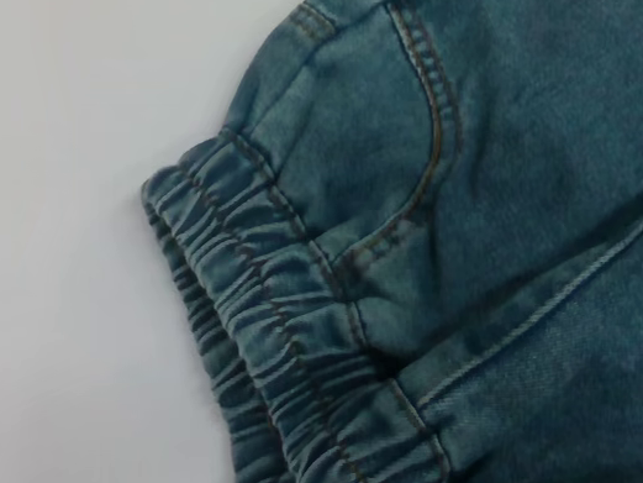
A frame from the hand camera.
Question: Could you estimate how far point [247, 108] is from the camera?
A. 271 millimeters
B. 587 millimeters
Answer: A.

Question: What's the range from the camera to point [615, 71]?
A. 816 millimeters
B. 267 millimeters
C. 467 millimeters
D. 1425 millimeters
Answer: B.

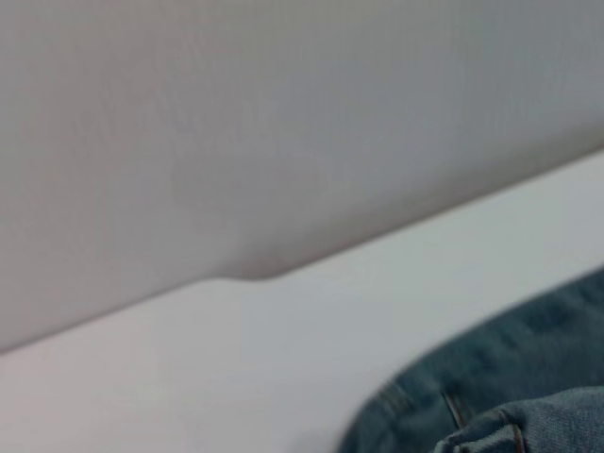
Question: Could you estimate how far point [331, 83] is from the camera?
A. 788 millimeters
B. 534 millimeters
C. 1163 millimeters
D. 362 millimeters
Answer: D.

Question: What's the range from the camera to point [240, 111]?
A. 85 millimeters
B. 350 millimeters
C. 136 millimeters
D. 218 millimeters
Answer: B.

